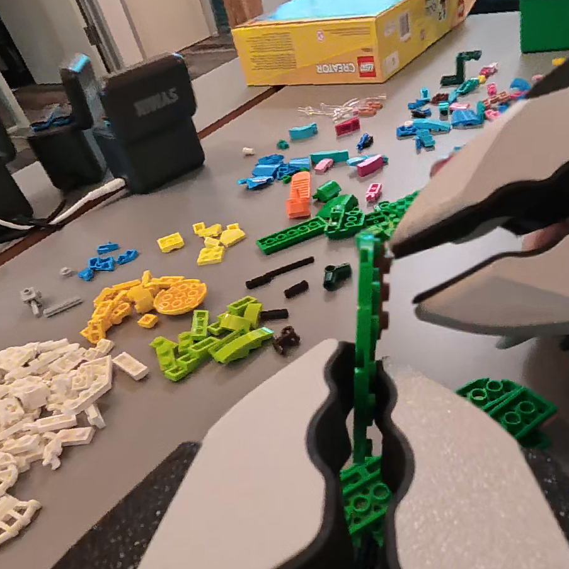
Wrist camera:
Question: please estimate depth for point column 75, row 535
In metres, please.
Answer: 0.200 m

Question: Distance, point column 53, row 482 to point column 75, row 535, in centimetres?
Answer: 3.5 cm

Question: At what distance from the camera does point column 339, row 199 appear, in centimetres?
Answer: 38.4 cm

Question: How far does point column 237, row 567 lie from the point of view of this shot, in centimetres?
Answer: 6.6 cm

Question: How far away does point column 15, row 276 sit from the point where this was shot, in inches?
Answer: 16.2 in

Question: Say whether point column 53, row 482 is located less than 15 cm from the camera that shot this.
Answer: Nope

